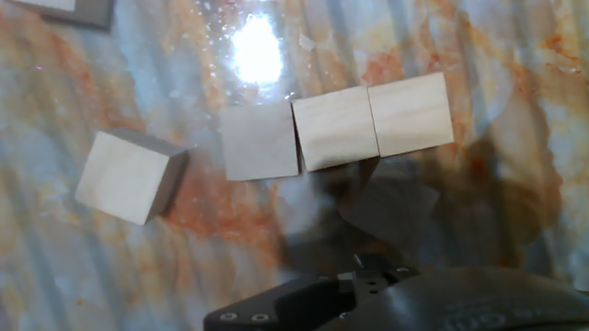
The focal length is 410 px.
Which is the closer of the two, pixel <380, 226> or pixel <76, 222>? Pixel <380, 226> is the nearer one.
Please report the distance between the lens and pixel <279, 169>. (in m) I'd say 0.274m.
How far does pixel <290, 61> lie from the point of view of this shot (m)? Depth: 0.314m.
